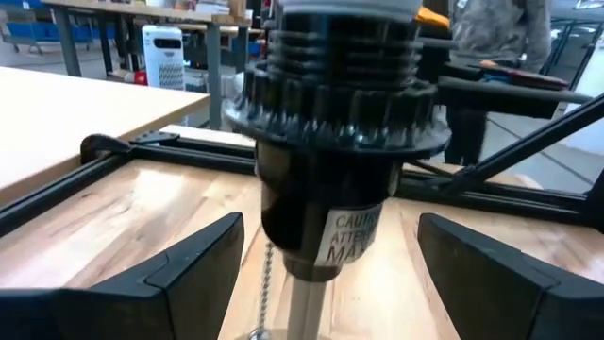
proximity winner the black socket at (332, 161) vs the spot at (53, 153) ... The black socket at (332, 161)
farther from viewpoint the spot at (113, 22) vs the spot at (273, 72) ... The spot at (113, 22)
Euclidean the black socket at (332, 161)–the spot at (53, 153) ... 57.2 cm
camera depth of the spot at (110, 211) ... 36.7 cm
the spot at (288, 136) camera distance ... 5.7 cm
